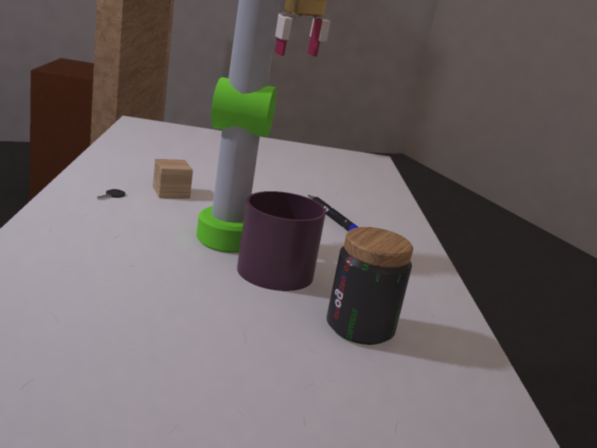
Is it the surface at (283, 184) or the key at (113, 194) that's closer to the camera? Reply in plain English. The key at (113, 194) is closer.
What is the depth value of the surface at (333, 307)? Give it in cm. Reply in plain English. Approximately 64.1 centimetres.
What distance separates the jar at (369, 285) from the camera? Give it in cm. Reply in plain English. Looks like 60.8 centimetres.
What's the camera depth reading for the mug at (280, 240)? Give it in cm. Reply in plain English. Roughly 69.3 centimetres from the viewpoint.
